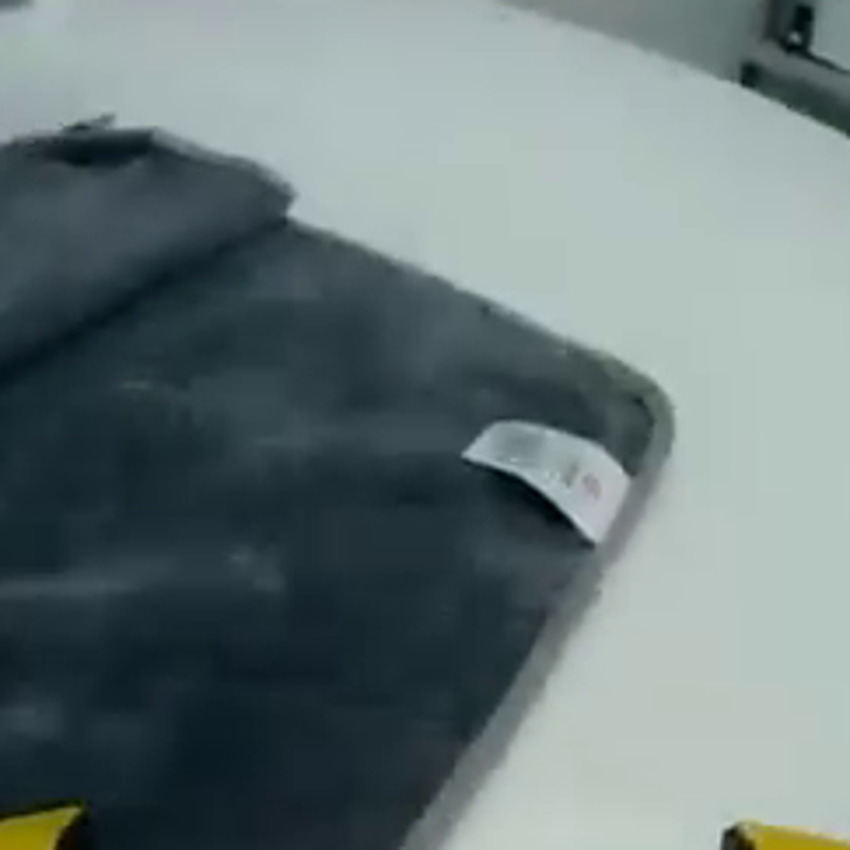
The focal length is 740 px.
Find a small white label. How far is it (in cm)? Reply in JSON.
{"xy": [550, 466], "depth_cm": 23.6}
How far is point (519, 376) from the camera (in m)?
0.267
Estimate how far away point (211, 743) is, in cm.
16.3
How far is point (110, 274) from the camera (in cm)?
27.8
